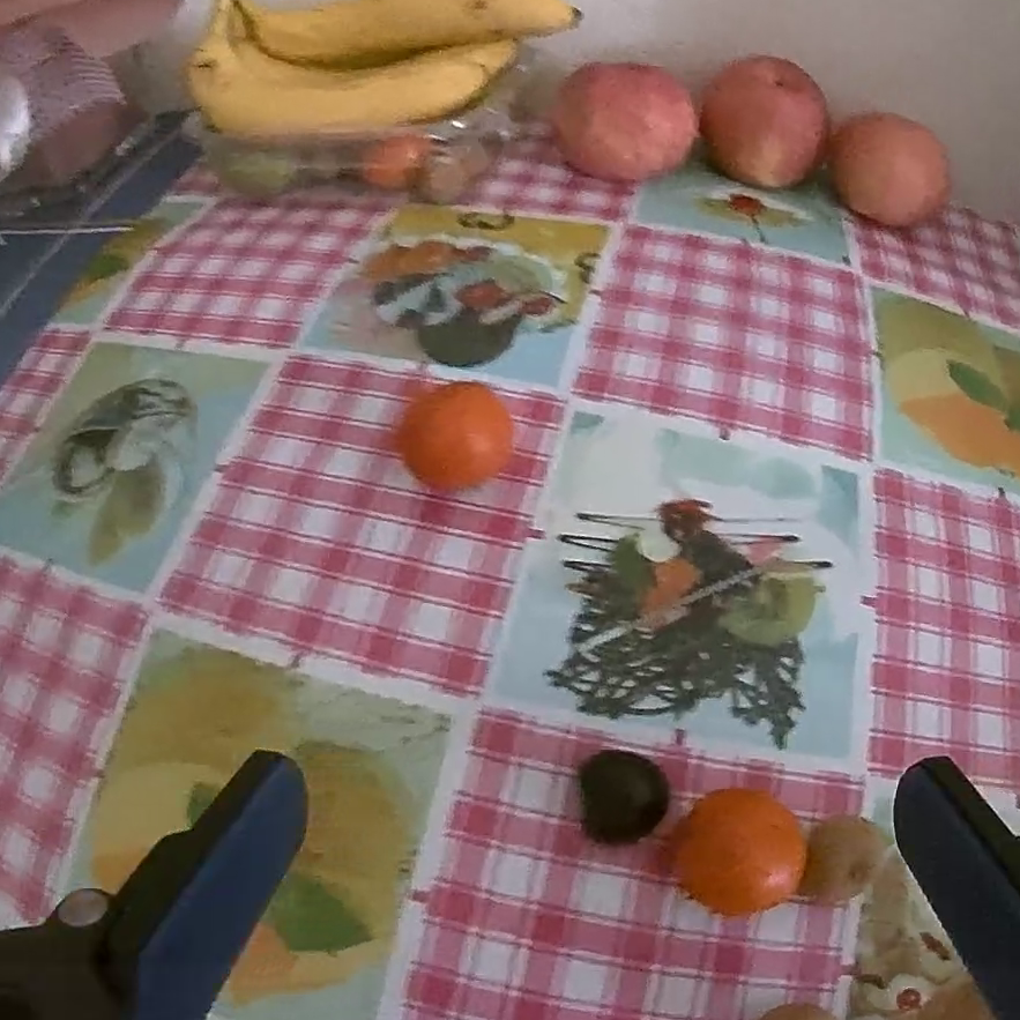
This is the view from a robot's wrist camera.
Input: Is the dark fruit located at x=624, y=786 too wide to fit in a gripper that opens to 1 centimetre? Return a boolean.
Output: true
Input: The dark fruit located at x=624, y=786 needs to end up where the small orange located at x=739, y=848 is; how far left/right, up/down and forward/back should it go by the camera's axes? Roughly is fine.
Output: 3 centimetres right / 1 centimetre down / 2 centimetres back
